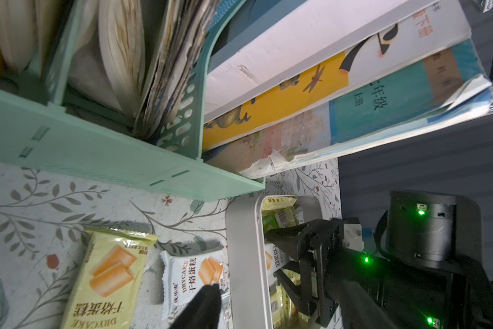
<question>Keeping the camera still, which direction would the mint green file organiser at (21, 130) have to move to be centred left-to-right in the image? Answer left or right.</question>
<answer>right</answer>
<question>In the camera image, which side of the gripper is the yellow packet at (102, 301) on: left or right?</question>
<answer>left</answer>
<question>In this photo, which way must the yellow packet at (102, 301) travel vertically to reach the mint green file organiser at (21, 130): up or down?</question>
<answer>up</answer>
